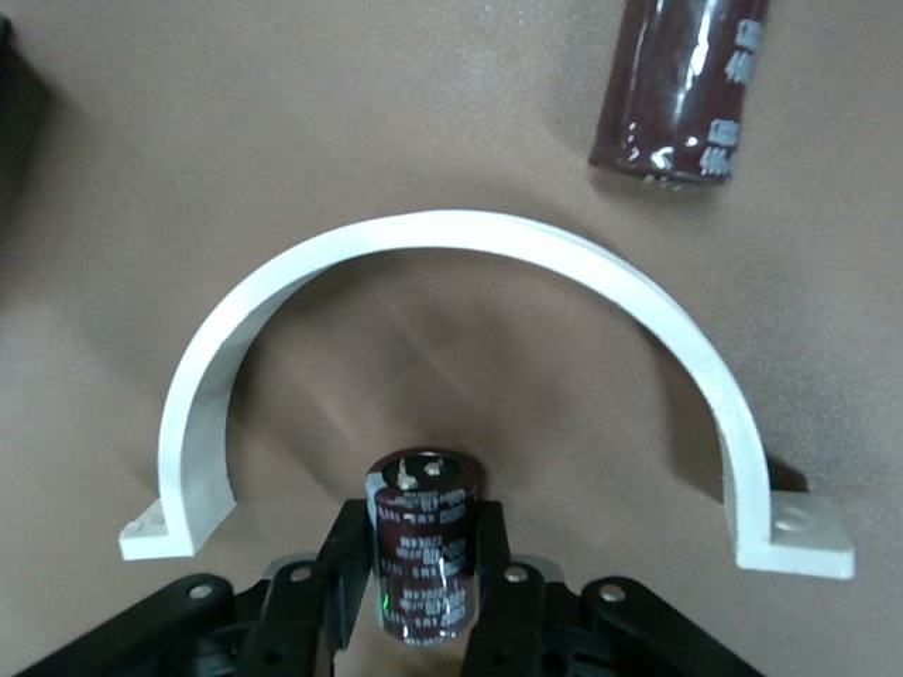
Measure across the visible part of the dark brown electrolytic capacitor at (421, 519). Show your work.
Physical size ≈ 5.1 cm
Endpoints: (418, 645), (424, 449)
Size in pixels = √((424 - 418)² + (645 - 449)²) = 196 px
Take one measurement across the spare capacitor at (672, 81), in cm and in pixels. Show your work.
Physical size ≈ 2.6 cm
Endpoints: (612, 68), (743, 97)
Size in pixels = √((743 - 612)² + (97 - 68)²) = 134 px
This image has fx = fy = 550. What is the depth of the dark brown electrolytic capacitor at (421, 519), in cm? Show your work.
Distance = focal length × physical size / size in pixels = 550 × 5.1 / 196 = 14.3 cm
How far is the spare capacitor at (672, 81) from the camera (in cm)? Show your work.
Distance = focal length × physical size / size in pixels = 550 × 2.6 / 134 = 10.7 cm
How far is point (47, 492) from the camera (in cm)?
19.2
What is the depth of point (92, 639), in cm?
9.5
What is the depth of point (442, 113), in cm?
13.4
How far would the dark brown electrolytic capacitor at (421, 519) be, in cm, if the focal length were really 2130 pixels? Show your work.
Distance = focal length × physical size / size in pixels = 2130 × 5.1 / 196 = 55.4 cm
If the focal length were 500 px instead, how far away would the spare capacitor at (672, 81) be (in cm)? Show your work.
Distance = focal length × physical size / size in pixels = 500 × 2.6 / 134 = 9.7 cm
